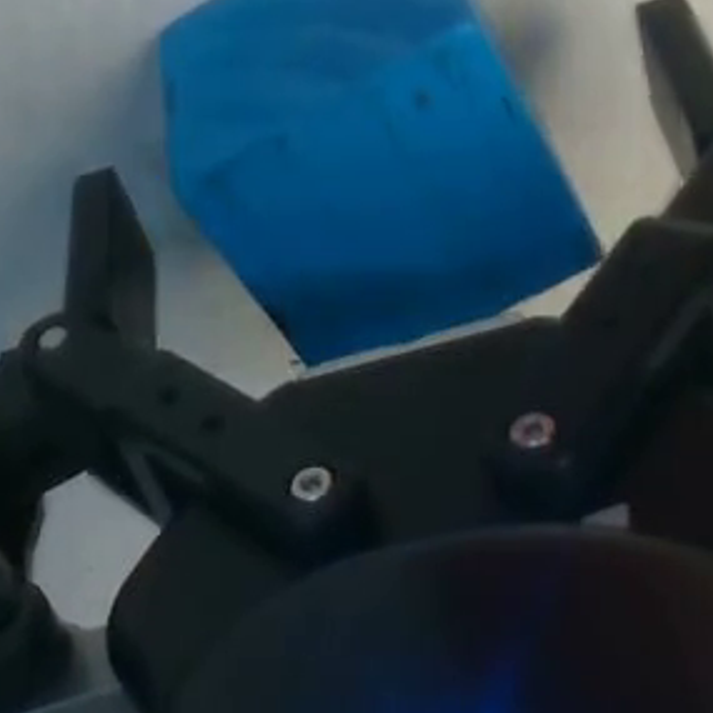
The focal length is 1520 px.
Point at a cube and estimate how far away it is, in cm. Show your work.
Location: (374, 133)
Edges: (200, 231), (508, 70)
Apparent span = sqrt((508 - 200)**2 + (231 - 70)**2) = 348 px
Actual span ~ 5.0 cm
Depth = focal length * actual span / apparent span = 1520 * 5.0 / 348 = 21.8 cm
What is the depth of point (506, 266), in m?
0.232
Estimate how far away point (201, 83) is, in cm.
23.9
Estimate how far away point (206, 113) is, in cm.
23.1
